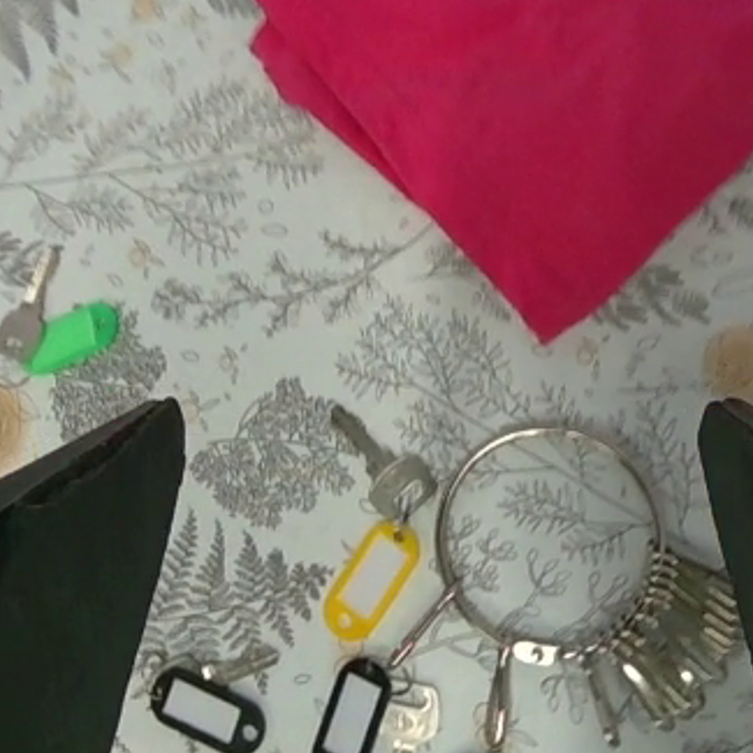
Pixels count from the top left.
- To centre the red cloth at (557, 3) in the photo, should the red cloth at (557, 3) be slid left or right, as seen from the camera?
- left
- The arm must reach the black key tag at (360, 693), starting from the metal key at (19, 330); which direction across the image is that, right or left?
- right
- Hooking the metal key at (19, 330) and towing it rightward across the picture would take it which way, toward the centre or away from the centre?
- toward the centre
